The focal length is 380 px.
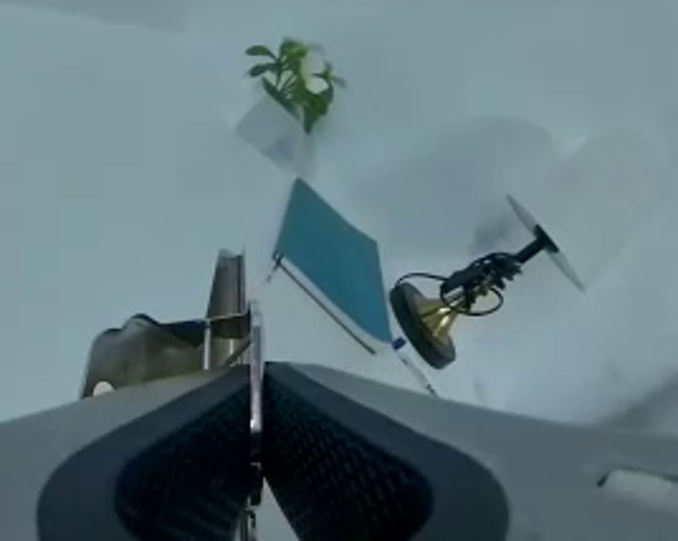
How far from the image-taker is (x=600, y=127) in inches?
20.50

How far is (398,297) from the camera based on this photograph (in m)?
0.552

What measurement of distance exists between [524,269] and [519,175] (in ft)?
0.520

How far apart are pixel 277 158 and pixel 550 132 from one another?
411 mm

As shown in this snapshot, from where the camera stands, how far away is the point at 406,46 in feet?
1.581

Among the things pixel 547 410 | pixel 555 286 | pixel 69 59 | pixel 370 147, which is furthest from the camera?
pixel 547 410

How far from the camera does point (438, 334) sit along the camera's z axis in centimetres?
52.8

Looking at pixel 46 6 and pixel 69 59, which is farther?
pixel 46 6

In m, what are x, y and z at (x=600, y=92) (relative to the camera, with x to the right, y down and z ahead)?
(0.407, -0.240, 0.496)

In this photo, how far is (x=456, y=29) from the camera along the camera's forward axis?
1.530ft

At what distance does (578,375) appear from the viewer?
730mm

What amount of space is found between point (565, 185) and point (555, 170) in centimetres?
3.1

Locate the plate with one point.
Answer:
(228, 299)

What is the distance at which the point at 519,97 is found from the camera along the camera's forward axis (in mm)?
510

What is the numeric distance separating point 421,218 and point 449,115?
0.544 ft

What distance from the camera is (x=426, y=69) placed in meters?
0.497

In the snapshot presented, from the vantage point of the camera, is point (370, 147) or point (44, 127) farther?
point (370, 147)

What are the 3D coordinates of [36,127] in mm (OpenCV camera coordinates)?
(-220, -95, 210)
